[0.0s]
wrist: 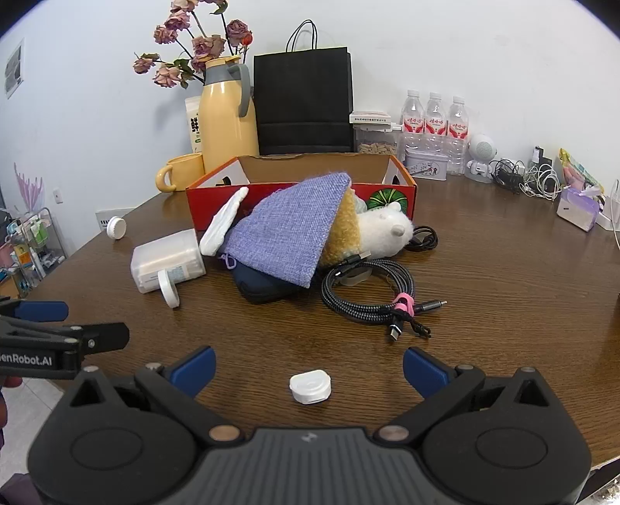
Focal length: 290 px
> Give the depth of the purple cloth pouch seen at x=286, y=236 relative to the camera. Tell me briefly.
Roughly 249 mm.
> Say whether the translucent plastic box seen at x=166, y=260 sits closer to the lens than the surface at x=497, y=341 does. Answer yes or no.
No
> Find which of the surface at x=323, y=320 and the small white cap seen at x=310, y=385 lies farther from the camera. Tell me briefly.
It's the surface at x=323, y=320.
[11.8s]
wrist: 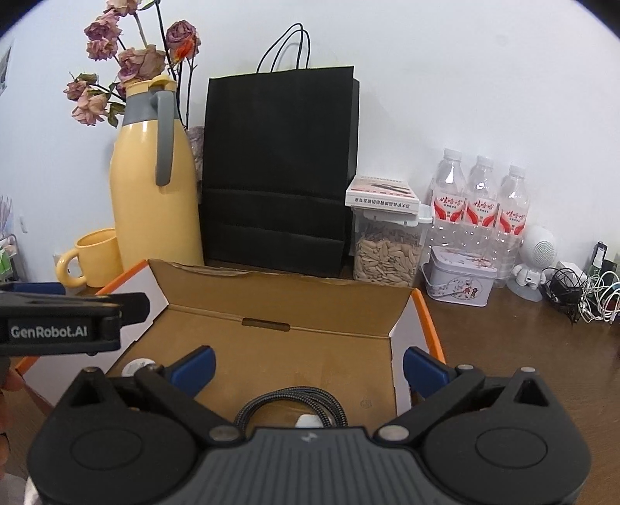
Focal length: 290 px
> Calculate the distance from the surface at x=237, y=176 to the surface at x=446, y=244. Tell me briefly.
Somewhere around 368 mm.
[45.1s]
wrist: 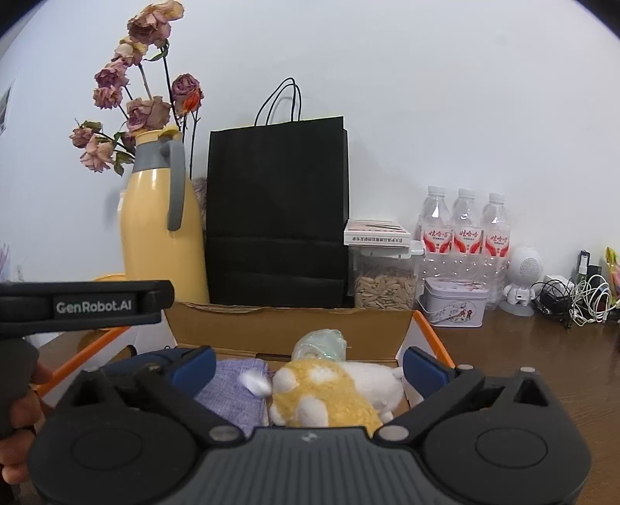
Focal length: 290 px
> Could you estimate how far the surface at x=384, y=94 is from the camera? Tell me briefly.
471 mm from the camera.
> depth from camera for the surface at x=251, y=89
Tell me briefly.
Looks like 514 mm.
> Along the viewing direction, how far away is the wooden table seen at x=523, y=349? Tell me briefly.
340 mm from the camera.
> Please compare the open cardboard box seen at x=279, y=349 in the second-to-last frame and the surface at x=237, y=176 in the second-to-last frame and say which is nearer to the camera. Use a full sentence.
The nearer one is the open cardboard box seen at x=279, y=349 in the second-to-last frame.
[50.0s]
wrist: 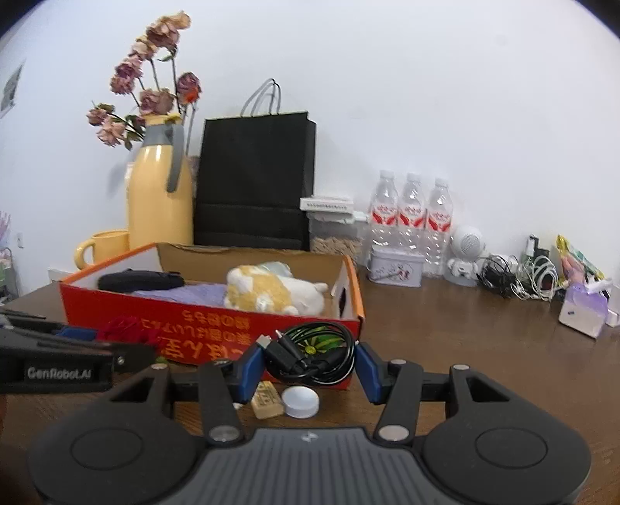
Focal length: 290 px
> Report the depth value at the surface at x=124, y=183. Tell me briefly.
It's 746 mm away.
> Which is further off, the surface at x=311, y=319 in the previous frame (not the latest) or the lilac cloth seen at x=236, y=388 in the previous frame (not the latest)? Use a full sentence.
The surface at x=311, y=319 in the previous frame (not the latest) lies farther out.
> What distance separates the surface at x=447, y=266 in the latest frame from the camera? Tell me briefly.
I'd say 622 mm.
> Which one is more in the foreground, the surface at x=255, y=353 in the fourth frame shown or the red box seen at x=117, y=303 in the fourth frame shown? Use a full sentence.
Pretty sure it's the surface at x=255, y=353 in the fourth frame shown.
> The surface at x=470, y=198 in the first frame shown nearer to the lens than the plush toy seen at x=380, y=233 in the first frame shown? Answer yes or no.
No
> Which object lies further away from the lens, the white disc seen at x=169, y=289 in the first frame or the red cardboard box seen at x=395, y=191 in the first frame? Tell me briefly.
The red cardboard box is deeper.
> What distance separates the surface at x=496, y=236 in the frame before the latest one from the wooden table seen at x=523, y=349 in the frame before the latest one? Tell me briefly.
It comes to 220 mm.
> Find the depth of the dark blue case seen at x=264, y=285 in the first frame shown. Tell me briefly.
It's 263 mm away.
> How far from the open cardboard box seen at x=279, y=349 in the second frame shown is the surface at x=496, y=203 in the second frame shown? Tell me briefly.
The distance is about 422 mm.
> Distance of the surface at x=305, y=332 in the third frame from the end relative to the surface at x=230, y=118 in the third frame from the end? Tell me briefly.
About 356 mm.
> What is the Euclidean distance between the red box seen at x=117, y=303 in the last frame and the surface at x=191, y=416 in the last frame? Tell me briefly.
Looks like 130 mm.
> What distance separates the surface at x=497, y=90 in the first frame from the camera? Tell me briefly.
556 mm, roughly.
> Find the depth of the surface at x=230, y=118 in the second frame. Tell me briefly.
Roughly 405 mm from the viewpoint.
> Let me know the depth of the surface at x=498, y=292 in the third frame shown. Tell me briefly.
Looks like 485 mm.
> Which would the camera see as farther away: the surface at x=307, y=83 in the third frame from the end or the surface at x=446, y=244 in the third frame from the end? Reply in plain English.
Farther: the surface at x=446, y=244 in the third frame from the end
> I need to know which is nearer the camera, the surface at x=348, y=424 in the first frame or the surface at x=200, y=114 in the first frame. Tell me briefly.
That's the surface at x=348, y=424 in the first frame.
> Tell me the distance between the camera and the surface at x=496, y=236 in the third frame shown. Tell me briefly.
I'd estimate 454 mm.
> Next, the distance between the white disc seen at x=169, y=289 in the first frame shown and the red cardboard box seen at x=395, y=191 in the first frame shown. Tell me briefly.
Just about 294 mm.
